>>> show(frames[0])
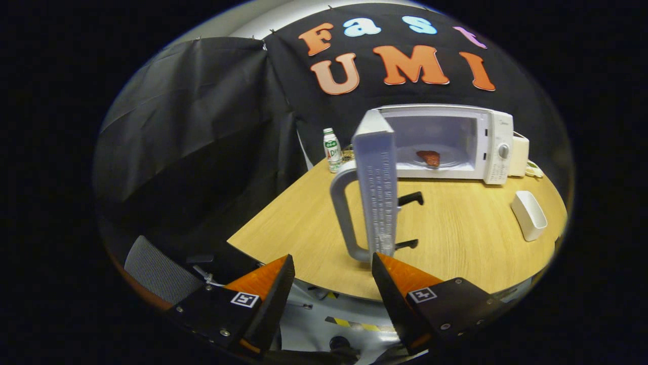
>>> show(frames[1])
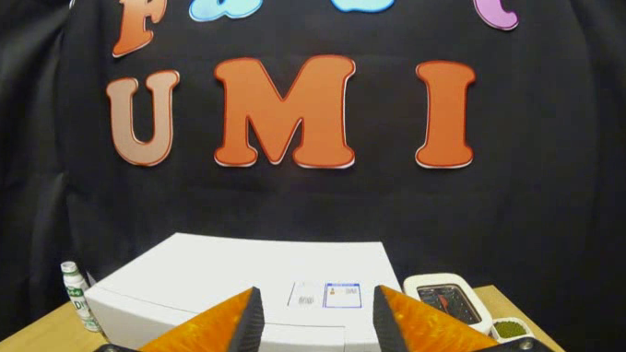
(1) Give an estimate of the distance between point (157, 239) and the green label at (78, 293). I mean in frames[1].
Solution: 38.1 centimeters.
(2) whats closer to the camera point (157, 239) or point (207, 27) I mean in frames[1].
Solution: Point (207, 27).
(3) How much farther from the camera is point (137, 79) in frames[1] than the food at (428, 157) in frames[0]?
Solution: 30.2 centimeters.
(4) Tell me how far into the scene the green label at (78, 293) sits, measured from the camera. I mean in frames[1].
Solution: 43.8 centimeters.
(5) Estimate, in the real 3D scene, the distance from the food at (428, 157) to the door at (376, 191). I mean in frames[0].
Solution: 41.4 centimeters.
